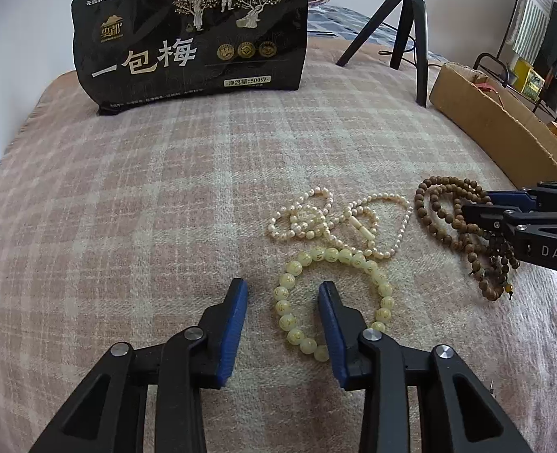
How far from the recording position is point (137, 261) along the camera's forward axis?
12.0cm

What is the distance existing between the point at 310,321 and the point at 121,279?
0.331 feet

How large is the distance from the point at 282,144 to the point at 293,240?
0.080 m

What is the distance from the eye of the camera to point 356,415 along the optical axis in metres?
0.086

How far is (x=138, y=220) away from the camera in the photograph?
0.440ft

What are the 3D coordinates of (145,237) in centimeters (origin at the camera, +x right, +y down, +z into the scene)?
(-7.6, 0.6, 12.9)

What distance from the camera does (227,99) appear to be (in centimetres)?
21.4

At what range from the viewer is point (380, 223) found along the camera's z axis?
0.468ft

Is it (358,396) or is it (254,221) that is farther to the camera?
(254,221)

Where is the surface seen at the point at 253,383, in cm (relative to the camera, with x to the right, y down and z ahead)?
(-1.1, 6.9, 9.4)

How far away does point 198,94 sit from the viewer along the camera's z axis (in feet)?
0.725

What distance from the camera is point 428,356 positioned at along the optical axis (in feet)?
0.207

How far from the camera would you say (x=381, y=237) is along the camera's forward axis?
137 millimetres

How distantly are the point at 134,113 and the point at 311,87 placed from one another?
186 mm

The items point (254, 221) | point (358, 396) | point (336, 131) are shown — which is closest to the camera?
point (358, 396)

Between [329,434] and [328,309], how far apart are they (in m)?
0.061

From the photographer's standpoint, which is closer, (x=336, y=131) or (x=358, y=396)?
(x=358, y=396)

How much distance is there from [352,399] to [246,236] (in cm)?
10.0

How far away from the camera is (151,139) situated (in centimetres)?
17.7

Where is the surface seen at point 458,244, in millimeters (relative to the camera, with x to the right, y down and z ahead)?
(118, 12, 132)

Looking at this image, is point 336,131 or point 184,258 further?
point 336,131

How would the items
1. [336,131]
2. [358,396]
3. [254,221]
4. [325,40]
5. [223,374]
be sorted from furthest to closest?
[325,40]
[336,131]
[254,221]
[358,396]
[223,374]
